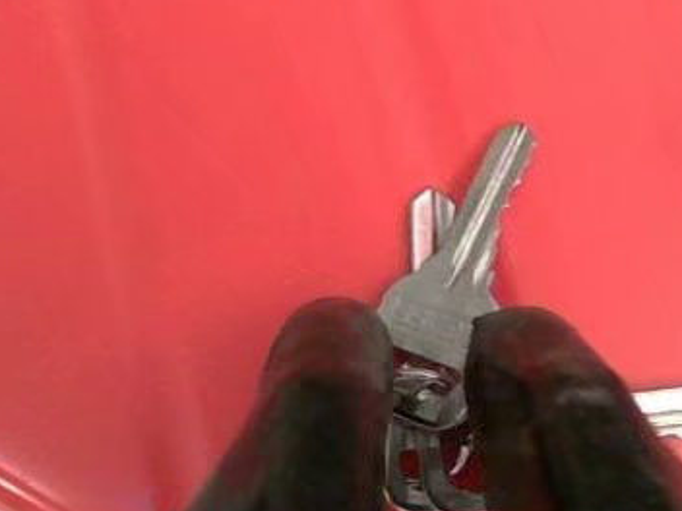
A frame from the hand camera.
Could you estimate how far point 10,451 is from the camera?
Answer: Maybe 4.4 inches.
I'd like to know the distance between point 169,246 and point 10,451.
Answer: They're about 1.4 inches apart.
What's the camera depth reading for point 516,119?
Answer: It's about 4.8 inches away.
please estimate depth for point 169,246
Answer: About 4.7 inches.
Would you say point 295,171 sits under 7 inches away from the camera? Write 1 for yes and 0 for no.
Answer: 1
